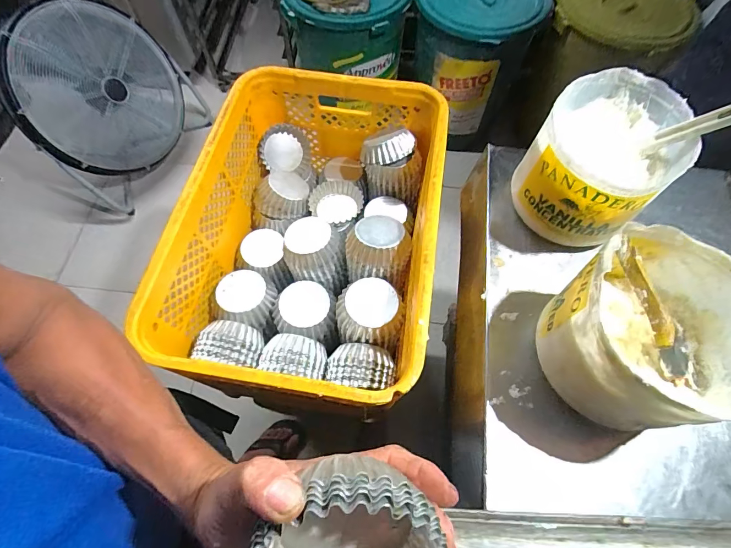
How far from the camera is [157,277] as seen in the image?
18.96 inches

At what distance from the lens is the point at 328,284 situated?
0.64 meters

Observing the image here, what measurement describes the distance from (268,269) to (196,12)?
1512 mm

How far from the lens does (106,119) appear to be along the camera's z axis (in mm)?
1469

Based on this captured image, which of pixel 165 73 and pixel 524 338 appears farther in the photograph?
pixel 165 73

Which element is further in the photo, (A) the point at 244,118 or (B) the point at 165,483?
(A) the point at 244,118

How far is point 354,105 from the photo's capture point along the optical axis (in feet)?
2.26

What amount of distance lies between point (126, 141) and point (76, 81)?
27.1cm

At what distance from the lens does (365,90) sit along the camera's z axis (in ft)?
2.15

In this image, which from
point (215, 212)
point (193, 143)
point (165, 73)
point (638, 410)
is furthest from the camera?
point (193, 143)

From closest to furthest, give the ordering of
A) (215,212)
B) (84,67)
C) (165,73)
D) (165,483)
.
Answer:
(165,483)
(215,212)
(84,67)
(165,73)

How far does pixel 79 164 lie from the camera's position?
4.254ft

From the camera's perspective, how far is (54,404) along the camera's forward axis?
271 millimetres

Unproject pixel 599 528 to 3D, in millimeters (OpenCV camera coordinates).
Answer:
(204, 222, 329)

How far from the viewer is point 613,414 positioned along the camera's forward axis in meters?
0.37

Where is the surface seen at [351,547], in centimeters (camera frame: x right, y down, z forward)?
(-0.8, 16.0, 22.1)

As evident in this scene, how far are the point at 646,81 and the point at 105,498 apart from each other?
2.268ft

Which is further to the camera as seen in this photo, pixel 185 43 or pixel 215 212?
pixel 185 43

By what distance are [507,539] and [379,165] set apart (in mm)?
551

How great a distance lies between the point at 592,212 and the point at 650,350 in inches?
6.51

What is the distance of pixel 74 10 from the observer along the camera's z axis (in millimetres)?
1243

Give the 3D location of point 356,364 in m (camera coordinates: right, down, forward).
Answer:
(-0.012, 0.125, 0.520)

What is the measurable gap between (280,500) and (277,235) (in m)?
0.55
